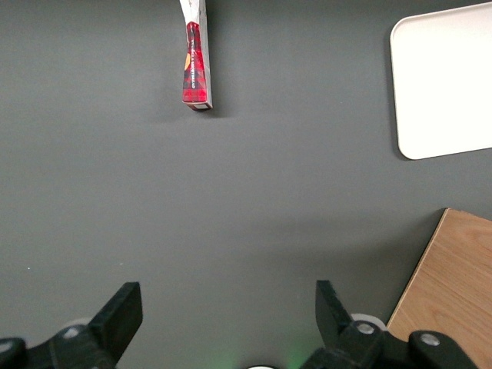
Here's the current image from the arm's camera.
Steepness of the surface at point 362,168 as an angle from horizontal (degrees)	0
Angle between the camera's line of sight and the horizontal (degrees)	82
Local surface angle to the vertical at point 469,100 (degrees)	89
